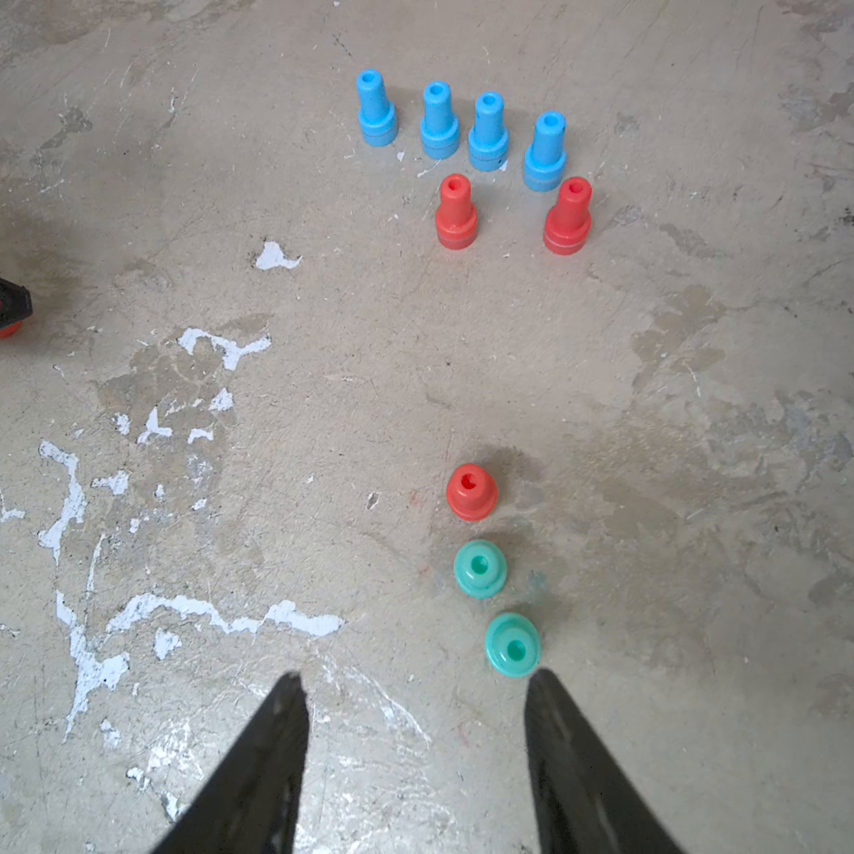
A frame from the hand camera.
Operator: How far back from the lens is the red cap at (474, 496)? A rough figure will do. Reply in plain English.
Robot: The camera sees the red cap at (474, 496) at a depth of 22 cm.
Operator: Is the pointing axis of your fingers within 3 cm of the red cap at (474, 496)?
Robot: nope
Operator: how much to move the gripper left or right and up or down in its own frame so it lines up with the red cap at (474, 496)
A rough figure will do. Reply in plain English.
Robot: The in-plane displacement from the gripper axis to the red cap at (474, 496) amounts to 3 cm to the right and 4 cm down.
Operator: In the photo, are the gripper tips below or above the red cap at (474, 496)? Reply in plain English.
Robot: In the photo, the gripper tips are below the red cap at (474, 496).
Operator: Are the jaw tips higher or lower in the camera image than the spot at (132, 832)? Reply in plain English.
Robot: The jaw tips are higher in the camera image.
